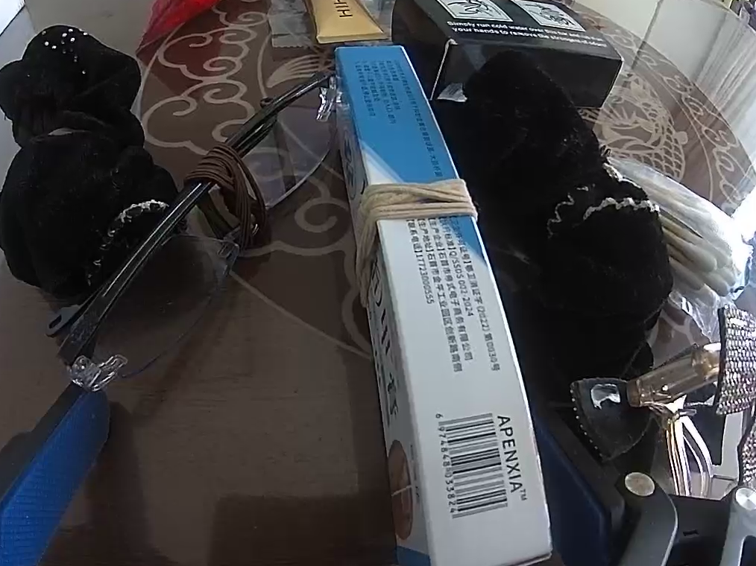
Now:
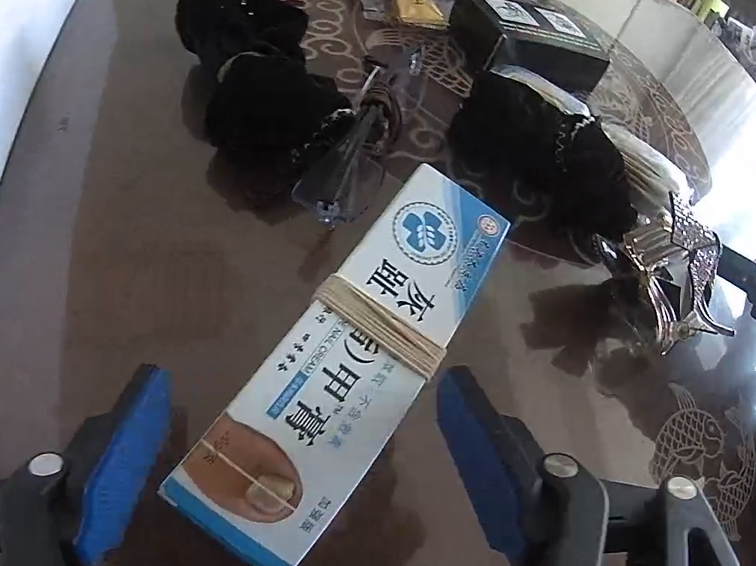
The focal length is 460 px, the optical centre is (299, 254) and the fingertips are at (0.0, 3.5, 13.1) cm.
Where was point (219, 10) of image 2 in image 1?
[25, 79]
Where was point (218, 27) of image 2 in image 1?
[27, 101]
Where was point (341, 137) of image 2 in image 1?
[140, 244]
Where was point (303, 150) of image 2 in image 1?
[94, 268]
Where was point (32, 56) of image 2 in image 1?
out of view
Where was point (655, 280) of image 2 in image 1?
[686, 420]
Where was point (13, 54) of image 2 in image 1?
out of view
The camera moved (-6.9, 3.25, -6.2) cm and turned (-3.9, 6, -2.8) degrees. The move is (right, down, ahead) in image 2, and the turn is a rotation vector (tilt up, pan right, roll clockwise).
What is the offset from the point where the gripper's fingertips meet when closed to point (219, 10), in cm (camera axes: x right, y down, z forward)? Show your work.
In image 1: (25, 79)
Lens distortion: too large to triangulate
Estimated depth: about 19.1 cm
Right of the camera: about -3.7 cm
Down from the camera: about -11.4 cm
From the fingertips = (right, down, depth) - fingertips = (-3.7, -11.4, 19.1) - (0.0, 3.5, 13.1) = (-3.7, -14.9, 6.0) cm
Is that point where the fingertips would close? no
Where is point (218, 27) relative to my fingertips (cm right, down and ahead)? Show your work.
In image 1: (27, 101)
Lens distortion: too large to triangulate
Estimated depth: about 18.6 cm
Right of the camera: about -3.6 cm
Down from the camera: about -10.2 cm
From the fingertips = (right, down, depth) - fingertips = (-3.6, -10.2, 18.6) - (0.0, 3.5, 13.1) = (-3.6, -13.7, 5.5) cm
Is that point where the fingertips would close? no
